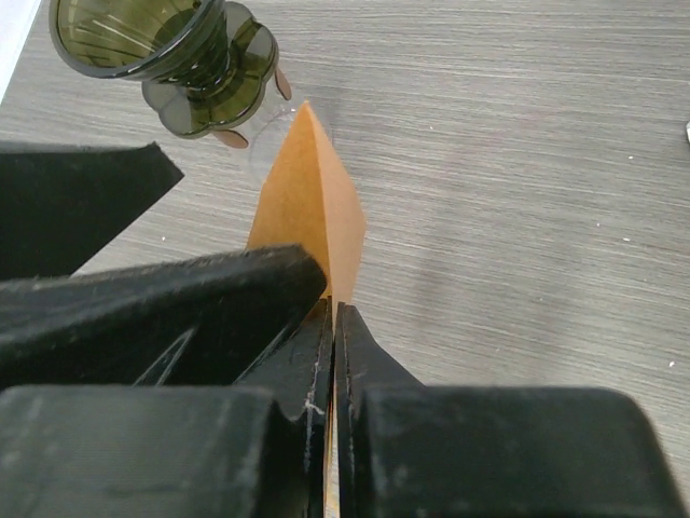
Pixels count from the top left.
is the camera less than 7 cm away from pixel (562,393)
yep
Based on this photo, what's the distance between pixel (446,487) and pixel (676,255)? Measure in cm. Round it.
38 cm
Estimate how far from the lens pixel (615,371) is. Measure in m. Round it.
0.33 m
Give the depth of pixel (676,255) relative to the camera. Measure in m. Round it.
0.33 m
